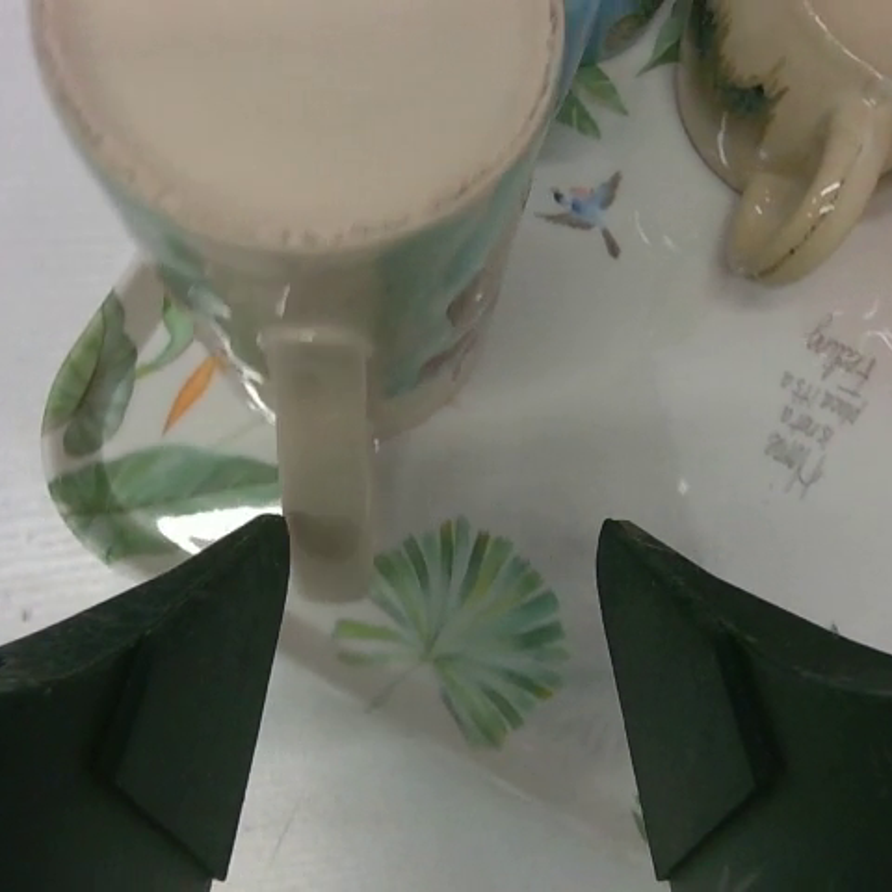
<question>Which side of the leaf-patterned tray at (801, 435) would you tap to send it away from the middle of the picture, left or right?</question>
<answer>left</answer>
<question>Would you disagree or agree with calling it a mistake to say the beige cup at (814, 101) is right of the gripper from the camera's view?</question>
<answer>disagree</answer>
